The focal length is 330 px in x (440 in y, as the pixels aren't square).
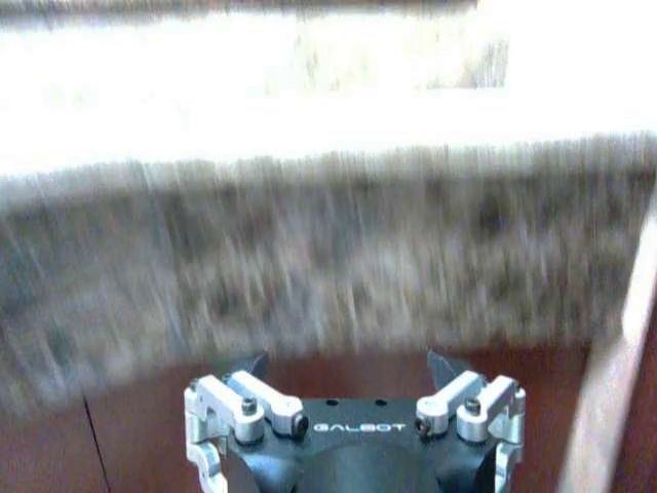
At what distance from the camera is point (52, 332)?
1.037ft
